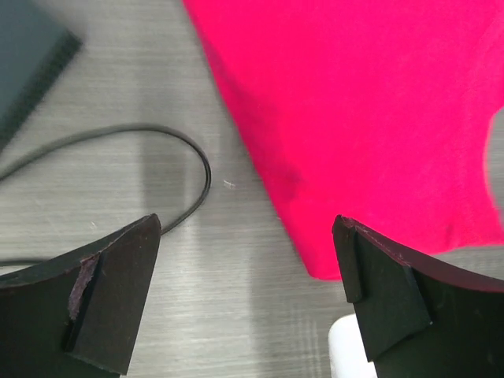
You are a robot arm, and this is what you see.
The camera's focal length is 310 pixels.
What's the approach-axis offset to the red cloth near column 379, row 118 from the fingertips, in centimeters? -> To be level with the red cloth near column 379, row 118, the gripper must still advance 8.7 centimeters.
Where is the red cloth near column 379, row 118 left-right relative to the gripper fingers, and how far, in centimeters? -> In the left-right direction, the red cloth near column 379, row 118 is displaced from the claw by 8.7 centimeters right.
